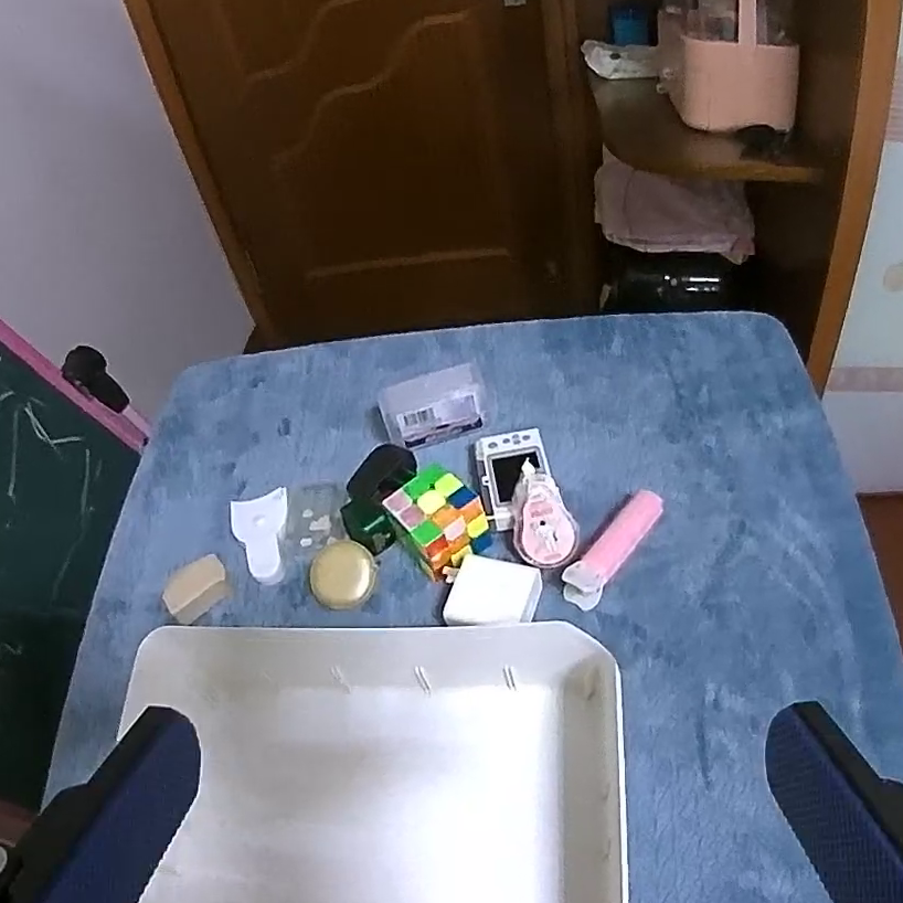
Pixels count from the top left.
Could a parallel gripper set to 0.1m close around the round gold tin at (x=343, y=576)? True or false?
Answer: true
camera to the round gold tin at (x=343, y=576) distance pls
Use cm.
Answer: Close to 49.9cm.
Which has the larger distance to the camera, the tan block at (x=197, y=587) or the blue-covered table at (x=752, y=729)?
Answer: The tan block, I'd say.
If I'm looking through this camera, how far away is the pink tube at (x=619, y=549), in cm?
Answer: It's about 47.9cm away.
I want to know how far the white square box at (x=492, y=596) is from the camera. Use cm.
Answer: Maybe 46.3cm.
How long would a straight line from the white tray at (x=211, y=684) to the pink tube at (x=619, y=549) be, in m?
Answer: It's about 0.316m.
